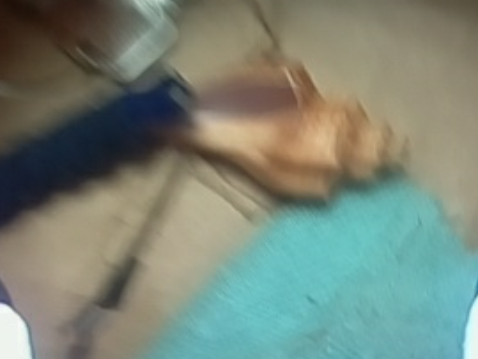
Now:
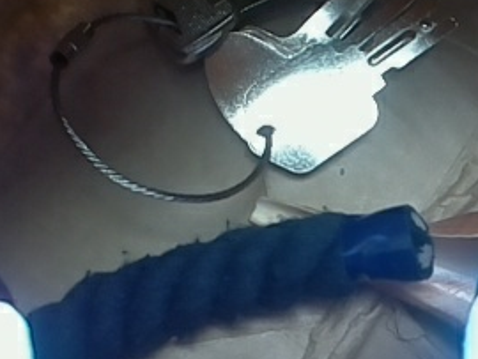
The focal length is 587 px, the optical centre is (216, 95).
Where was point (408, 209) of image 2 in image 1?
[175, 75]
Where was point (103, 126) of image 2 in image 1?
out of view
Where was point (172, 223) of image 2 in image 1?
[28, 128]
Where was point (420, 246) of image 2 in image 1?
[186, 99]
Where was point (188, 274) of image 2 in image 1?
[35, 155]
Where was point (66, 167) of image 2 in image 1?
out of view
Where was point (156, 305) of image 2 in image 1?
[15, 182]
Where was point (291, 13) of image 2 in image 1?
out of view
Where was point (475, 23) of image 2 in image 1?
out of view
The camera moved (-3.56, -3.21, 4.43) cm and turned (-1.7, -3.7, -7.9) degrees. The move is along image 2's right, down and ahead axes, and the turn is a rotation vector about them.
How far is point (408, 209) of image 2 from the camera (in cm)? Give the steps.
Same point in image 1: (175, 75)
Lens distortion: small
Without the rotation = (175, 75) rotated by (1.7, 3.7, 7.9) degrees = (217, 55)
Parallax in x = 217 − 408 = -191 px
Pixels from centre = 217 − 216 = 1 px
Depth = (focal length × move right − pixels from centre × move ahead) ÷ parallax = (587 × (-3.56) − 1 × 4.43) ÷ (-191) = (-2089.72 − 4.43) ÷ (-191) = -2094.15 ÷ (-191) = 11.0 cm
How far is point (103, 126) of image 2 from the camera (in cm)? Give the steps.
Same point in image 1: out of view, so can't triangulate
Depth ≈ 14.3 cm
